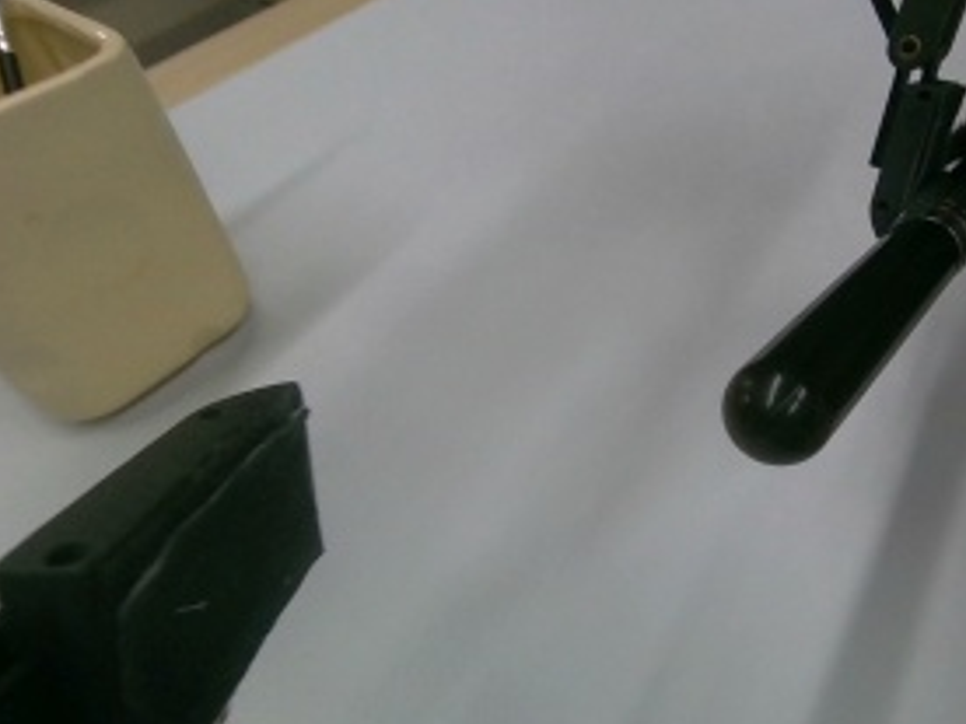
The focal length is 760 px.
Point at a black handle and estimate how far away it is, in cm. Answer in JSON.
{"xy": [796, 386], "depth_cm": 11.0}
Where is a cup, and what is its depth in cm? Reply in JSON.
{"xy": [29, 204], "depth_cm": 20.7}
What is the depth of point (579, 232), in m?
0.323
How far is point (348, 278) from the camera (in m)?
0.309
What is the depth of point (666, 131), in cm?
37.2
